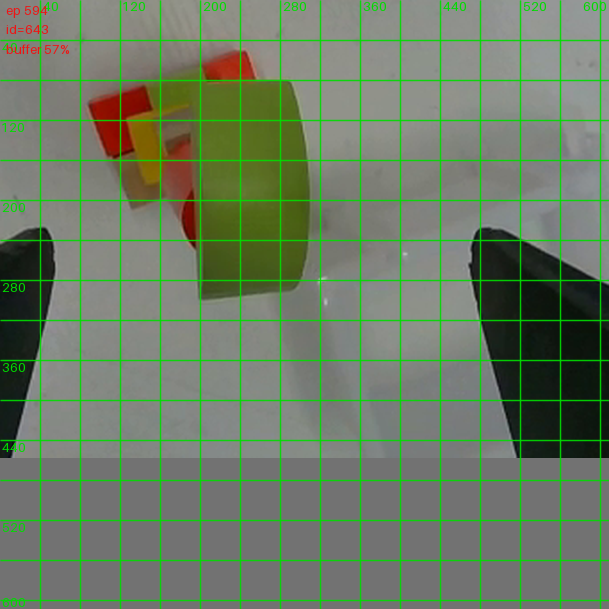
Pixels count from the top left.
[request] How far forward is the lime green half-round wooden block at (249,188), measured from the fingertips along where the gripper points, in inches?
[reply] 0.5 inches.
